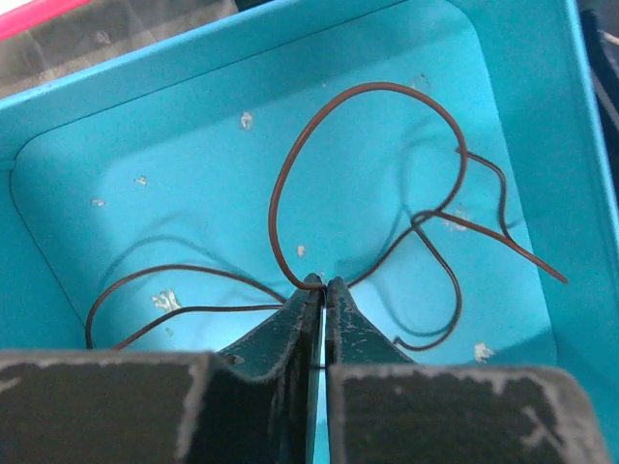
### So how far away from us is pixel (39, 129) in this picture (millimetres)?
Approximately 142 mm

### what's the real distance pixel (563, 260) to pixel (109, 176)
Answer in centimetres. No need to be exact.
Approximately 17 cm

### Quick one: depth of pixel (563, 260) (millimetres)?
Approximately 150 mm

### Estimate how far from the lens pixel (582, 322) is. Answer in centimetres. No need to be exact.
Approximately 15 cm

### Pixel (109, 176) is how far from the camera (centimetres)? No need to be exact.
Approximately 16 cm

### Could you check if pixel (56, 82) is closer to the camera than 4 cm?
Nope

